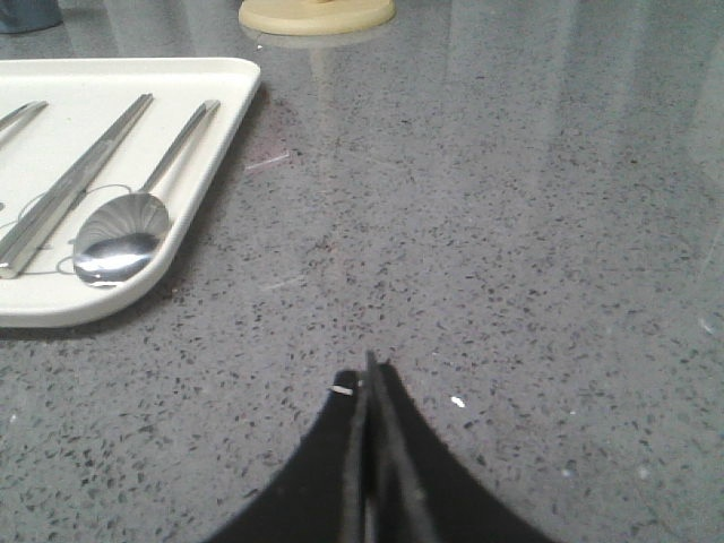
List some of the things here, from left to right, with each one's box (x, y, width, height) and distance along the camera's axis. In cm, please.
1. white tray: [0, 58, 260, 269], 37.3 cm
2. metal spoon: [72, 100, 147, 187], 22.9 cm

